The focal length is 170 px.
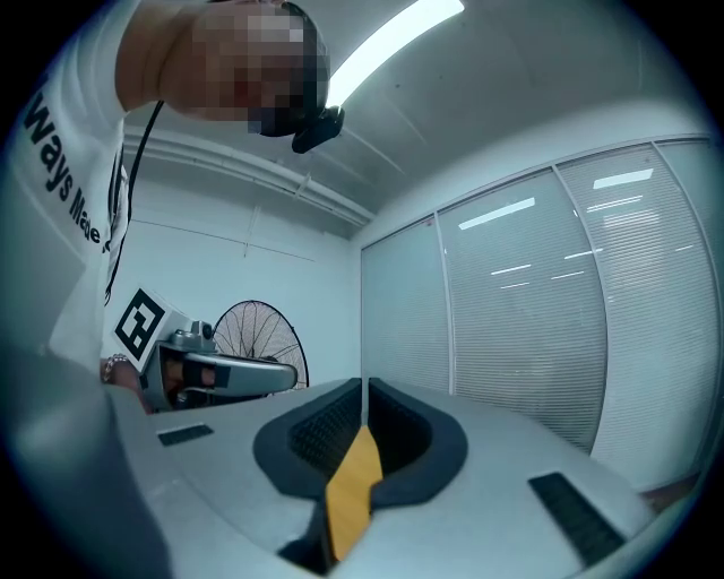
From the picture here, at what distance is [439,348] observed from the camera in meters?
1.33

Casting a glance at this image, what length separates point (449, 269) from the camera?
4.510 feet

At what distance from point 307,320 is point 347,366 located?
77.4cm

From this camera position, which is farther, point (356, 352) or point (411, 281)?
point (356, 352)

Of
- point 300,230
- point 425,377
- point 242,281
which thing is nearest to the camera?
point 425,377

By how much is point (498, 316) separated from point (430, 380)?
0.77m

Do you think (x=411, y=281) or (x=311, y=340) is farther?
(x=311, y=340)

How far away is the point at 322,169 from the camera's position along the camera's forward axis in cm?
219.8

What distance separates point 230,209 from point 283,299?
3.950ft

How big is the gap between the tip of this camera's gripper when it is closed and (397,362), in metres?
1.68

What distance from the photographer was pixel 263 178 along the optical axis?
141.0 centimetres

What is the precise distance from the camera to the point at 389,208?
6.642 feet

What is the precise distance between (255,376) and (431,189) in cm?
203.4

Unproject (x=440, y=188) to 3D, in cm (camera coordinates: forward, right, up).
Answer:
(151.2, 78.0, 104.6)

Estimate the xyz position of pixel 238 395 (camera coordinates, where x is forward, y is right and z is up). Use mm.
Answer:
(115, -110, -91)

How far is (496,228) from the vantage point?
1.10m

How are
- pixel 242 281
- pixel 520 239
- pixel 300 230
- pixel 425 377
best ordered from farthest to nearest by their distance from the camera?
pixel 300 230
pixel 242 281
pixel 425 377
pixel 520 239

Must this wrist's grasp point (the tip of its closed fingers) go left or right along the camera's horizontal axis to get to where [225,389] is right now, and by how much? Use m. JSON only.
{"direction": "left", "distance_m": 0.110}

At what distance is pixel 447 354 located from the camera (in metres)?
1.27

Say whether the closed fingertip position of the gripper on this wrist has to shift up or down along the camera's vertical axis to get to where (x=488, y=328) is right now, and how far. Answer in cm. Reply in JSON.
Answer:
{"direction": "down", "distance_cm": 22.5}

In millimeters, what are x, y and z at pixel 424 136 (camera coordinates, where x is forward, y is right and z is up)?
(1587, 731, 1868)

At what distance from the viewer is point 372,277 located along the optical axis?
208.6 centimetres

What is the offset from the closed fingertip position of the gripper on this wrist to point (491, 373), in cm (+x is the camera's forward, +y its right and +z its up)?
(88.2, 91.9, -54.5)

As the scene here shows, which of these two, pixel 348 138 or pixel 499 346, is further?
pixel 348 138

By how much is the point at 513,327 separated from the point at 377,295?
1.37 metres

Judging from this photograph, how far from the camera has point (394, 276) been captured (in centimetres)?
183.4

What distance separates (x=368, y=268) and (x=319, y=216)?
1.05 m
